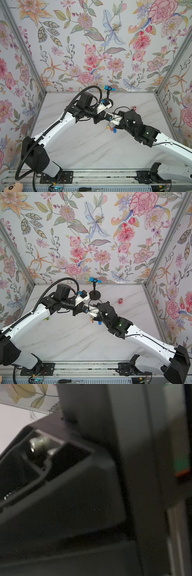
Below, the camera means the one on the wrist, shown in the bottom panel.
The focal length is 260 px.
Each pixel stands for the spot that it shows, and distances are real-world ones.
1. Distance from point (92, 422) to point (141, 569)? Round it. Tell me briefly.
About 5cm apart.
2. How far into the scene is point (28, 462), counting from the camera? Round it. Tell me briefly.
It's roughly 11cm from the lens.
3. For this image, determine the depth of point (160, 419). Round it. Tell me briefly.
Approximately 8cm.
